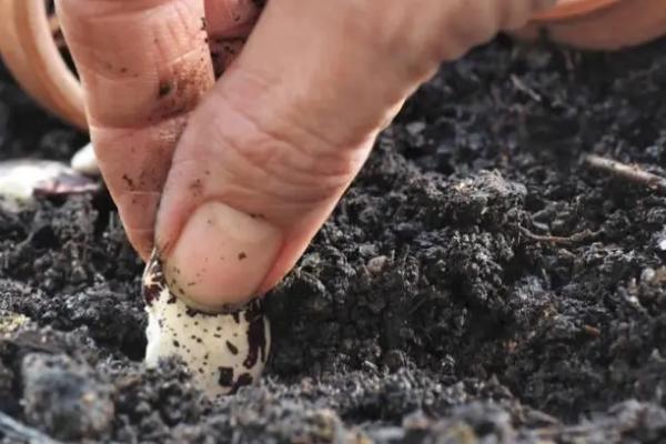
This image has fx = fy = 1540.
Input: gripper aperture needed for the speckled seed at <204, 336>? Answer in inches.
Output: 0.5
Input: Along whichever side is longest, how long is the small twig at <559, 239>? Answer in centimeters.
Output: 1.1
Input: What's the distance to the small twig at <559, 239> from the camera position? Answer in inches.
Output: 8.6
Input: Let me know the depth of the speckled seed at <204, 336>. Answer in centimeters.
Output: 20.1
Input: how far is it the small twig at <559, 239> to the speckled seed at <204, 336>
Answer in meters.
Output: 0.054
